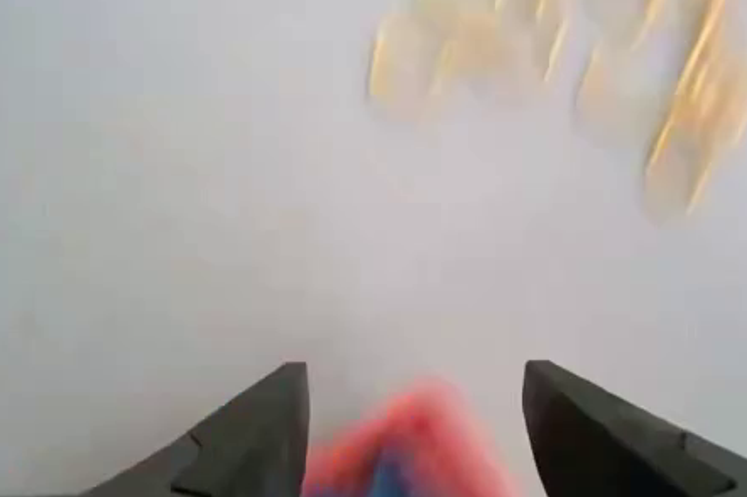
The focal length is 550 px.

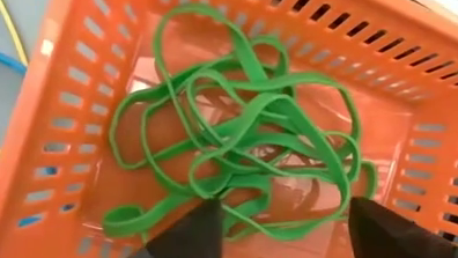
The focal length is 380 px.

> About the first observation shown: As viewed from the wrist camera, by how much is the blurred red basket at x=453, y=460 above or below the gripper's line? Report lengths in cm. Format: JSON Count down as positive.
{"down_cm": 7.9}
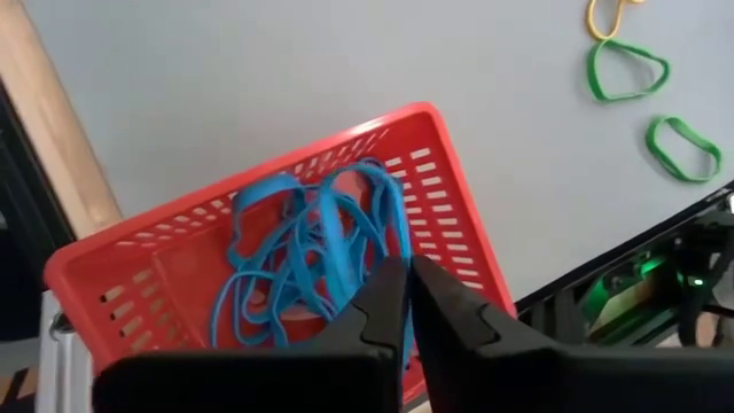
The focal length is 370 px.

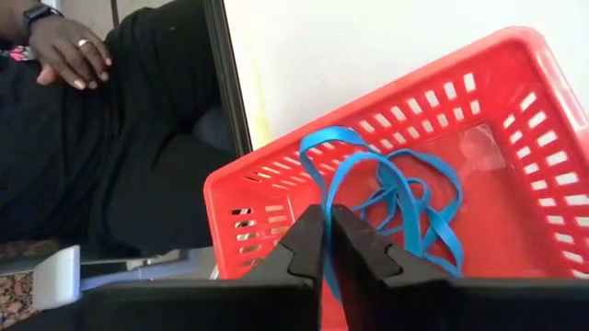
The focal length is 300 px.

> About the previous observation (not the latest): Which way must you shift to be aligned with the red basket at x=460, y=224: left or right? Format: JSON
{"result": "right"}
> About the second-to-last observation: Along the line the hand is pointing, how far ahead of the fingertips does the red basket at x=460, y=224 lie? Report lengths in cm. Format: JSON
{"result_cm": 6.1}
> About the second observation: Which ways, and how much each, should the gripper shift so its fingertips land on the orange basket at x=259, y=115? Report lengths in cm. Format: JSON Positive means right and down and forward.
{"right_cm": -0.9, "down_cm": -1.7, "forward_cm": 4.4}
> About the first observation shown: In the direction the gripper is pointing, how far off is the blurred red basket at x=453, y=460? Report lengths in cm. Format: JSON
{"result_cm": 8.0}
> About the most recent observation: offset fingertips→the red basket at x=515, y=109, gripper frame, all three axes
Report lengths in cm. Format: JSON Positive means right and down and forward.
{"right_cm": 7.2, "down_cm": -3.6, "forward_cm": 1.7}
